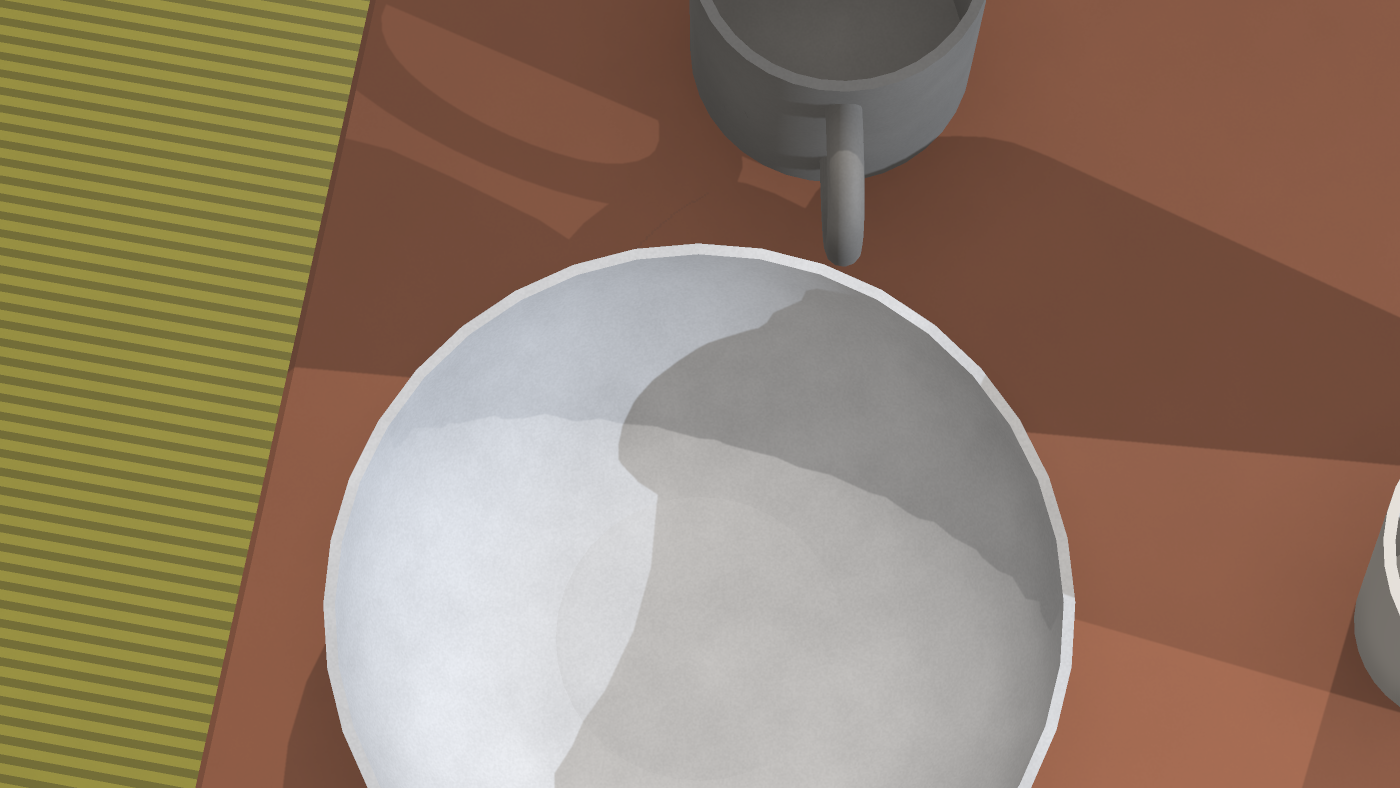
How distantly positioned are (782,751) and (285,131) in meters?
0.968

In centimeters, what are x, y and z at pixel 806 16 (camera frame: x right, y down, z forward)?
(3.1, -10.9, 94.0)

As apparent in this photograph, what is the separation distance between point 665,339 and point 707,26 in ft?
0.287

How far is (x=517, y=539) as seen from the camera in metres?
0.898

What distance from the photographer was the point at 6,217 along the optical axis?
1777mm

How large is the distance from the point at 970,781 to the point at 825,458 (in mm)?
101

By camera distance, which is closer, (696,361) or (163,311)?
(696,361)

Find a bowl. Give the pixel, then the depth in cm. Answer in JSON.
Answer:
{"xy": [699, 545], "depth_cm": 90.1}

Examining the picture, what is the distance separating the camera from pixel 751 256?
870mm

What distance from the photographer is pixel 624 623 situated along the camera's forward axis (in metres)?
0.895

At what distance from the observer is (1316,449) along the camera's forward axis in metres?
0.911

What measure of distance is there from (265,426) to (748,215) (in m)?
0.858

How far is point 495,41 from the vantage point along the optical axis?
3.091 ft

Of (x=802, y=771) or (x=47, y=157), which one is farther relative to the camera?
(x=47, y=157)

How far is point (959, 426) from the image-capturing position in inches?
34.61

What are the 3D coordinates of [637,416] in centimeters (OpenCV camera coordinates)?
(-1.7, 0.6, 90.3)

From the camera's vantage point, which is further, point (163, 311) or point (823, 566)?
point (163, 311)

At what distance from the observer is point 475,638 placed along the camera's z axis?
0.889 metres
